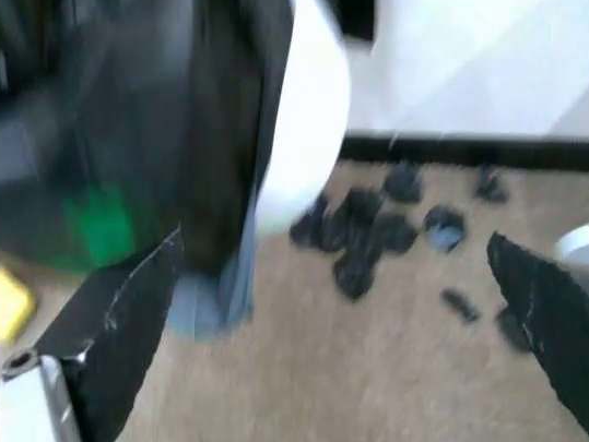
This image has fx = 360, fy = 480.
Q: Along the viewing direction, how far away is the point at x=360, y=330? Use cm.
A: 54.3 centimetres
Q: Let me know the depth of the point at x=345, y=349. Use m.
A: 0.532 metres
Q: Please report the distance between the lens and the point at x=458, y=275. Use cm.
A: 55.1 centimetres
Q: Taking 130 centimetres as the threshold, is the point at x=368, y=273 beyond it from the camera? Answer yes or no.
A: No
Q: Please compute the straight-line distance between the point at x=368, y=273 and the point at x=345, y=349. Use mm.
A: 105 millimetres
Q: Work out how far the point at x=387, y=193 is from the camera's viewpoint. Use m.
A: 0.636 metres
